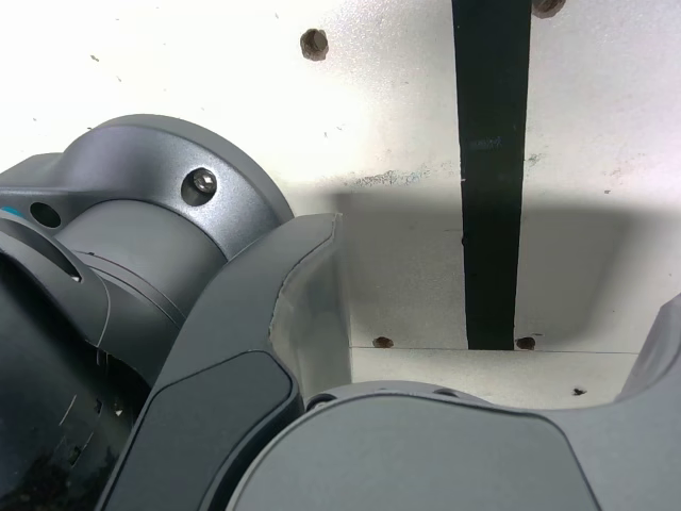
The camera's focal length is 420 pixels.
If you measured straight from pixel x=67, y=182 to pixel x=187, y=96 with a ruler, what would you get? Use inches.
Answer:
About 2.1 inches apart.
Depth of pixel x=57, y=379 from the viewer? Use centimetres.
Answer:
Maybe 9.2 centimetres.
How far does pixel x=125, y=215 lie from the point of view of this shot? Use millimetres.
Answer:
Depth: 138 millimetres.
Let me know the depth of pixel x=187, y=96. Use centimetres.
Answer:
Its depth is about 14.3 centimetres.
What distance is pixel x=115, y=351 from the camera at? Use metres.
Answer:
Pixel x=115, y=351 sits about 0.106 metres away.
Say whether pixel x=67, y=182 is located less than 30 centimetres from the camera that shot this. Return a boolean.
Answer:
True
